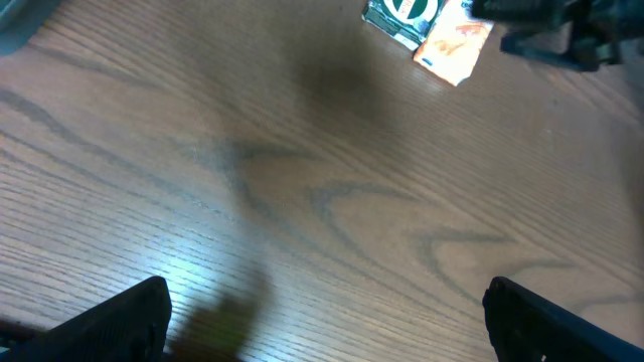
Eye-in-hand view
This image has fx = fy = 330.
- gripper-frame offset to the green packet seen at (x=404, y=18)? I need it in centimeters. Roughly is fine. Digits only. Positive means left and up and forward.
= -7, 8, 26
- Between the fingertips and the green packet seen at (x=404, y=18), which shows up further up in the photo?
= the green packet seen at (x=404, y=18)
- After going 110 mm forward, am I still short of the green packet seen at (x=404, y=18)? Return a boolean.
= true
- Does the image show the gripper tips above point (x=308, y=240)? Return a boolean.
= false
